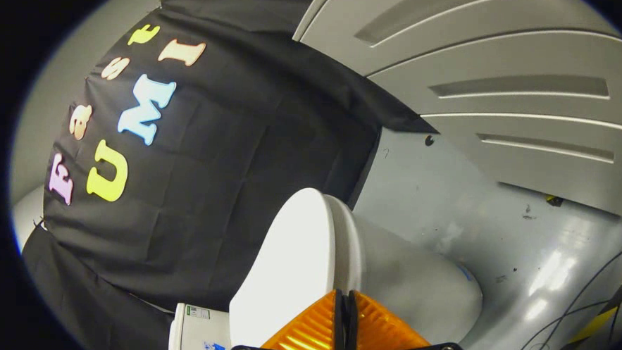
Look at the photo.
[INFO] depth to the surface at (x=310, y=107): 114 centimetres
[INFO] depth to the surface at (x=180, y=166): 98 centimetres
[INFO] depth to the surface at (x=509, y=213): 38 centimetres
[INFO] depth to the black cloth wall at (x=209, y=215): 101 centimetres
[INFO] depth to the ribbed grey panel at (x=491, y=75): 14 centimetres
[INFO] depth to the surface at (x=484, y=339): 25 centimetres
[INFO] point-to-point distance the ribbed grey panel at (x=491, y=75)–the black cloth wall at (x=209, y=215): 112 centimetres
